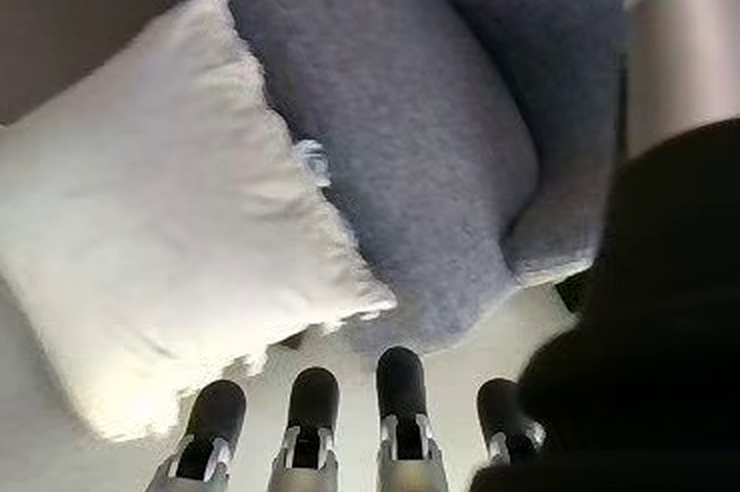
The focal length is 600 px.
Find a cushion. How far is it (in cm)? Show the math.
Position in the image: (157, 231)
Edge pixels: (81, 82), (230, 361)
Size in pixels = √((230 - 81)² + (361 - 82)²) = 316 px
True size ≈ 32.7 cm
Distance from the camera = focal length · true size / size in pixels = 600 · 32.7 / 316 = 62.1 cm
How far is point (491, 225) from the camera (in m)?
0.753
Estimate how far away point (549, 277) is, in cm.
73.9
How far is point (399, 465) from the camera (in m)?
0.104
